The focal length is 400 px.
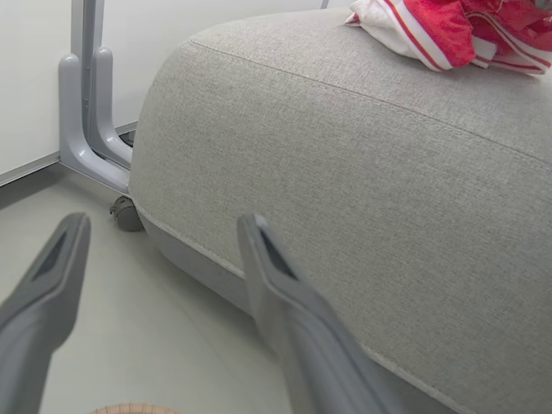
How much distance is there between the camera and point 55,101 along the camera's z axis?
557 mm

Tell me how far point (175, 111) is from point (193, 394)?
31.3cm

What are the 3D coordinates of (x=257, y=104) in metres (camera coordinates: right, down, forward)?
(-0.017, -0.094, 0.371)

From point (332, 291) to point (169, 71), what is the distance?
0.281 meters

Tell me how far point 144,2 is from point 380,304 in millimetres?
600

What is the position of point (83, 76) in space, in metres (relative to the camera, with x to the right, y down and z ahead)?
(-0.312, -0.218, 0.604)

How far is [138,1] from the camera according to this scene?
632mm

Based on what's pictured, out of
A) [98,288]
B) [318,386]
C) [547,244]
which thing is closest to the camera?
[318,386]

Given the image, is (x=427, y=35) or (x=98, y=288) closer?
(x=427, y=35)

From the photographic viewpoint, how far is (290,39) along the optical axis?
40.4 centimetres

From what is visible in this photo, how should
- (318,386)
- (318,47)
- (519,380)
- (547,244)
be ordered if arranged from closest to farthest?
(318,386), (547,244), (519,380), (318,47)

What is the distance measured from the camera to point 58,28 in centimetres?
50.6

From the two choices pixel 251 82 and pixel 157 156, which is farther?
pixel 157 156

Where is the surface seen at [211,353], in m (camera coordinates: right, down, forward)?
(-0.078, 0.181, 0.492)

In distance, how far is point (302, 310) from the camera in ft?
0.237

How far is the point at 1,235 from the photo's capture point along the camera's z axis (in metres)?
0.526

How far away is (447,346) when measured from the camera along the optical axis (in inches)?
14.47

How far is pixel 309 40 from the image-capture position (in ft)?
1.324

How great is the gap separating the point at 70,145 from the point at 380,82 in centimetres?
49.3

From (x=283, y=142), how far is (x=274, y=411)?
0.300 meters

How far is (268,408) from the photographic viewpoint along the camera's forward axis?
46.0 centimetres

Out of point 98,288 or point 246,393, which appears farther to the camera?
point 98,288

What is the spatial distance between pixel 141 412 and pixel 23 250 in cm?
39.0
